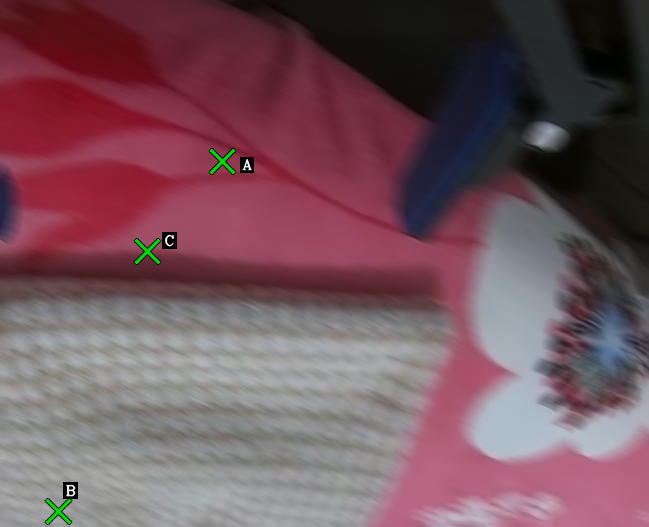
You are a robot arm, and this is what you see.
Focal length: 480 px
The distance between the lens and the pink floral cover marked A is 8 inches.
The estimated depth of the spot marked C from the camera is 8 inches.
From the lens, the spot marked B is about 8 inches away.
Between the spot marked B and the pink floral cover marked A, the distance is 8 inches.
